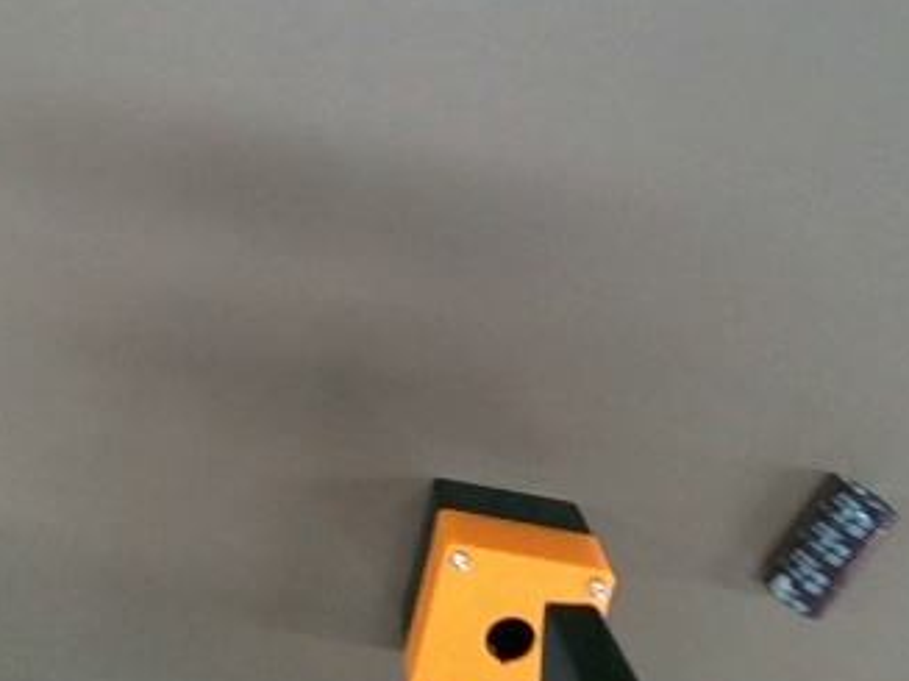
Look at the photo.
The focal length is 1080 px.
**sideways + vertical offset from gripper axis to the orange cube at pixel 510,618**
Move the gripper 10.2 cm right and 14.0 cm down.

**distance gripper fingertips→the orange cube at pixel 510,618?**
33.5 cm, roughly.

